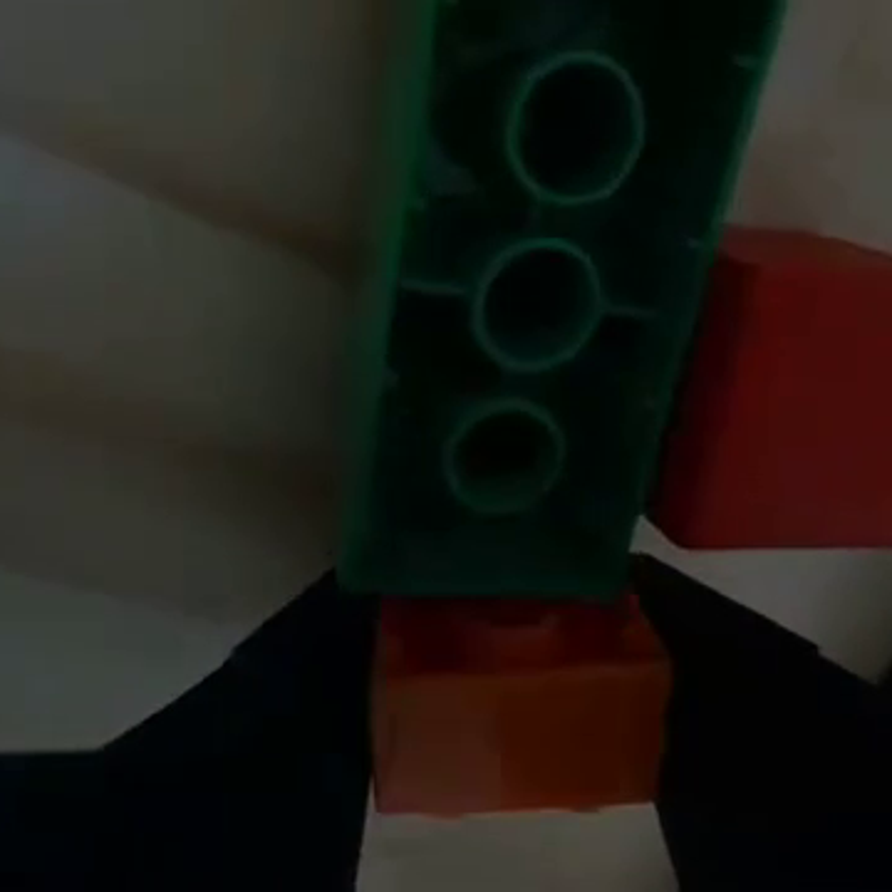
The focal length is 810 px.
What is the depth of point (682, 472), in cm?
8.1
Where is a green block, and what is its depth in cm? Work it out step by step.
Location: (573, 107)
Edge pixels: (372, 270), (694, 312)
Apparent span = √((694 − 372)² + (312 − 270)²) = 325 px
Actual span ≈ 3.0 cm
Distance from the camera = focal length × actual span / apparent span = 810 × 3.0 / 325 = 7.5 cm
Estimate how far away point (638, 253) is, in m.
0.08
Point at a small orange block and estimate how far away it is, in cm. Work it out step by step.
Location: (524, 685)
Edge pixels: (375, 707), (665, 704)
Apparent span = √((665 − 375)² + (707 − 704)²) = 290 px
Actual span ≈ 3.0 cm
Distance from the camera = focal length × actual span / apparent span = 810 × 3.0 / 290 = 8.4 cm
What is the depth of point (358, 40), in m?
0.09
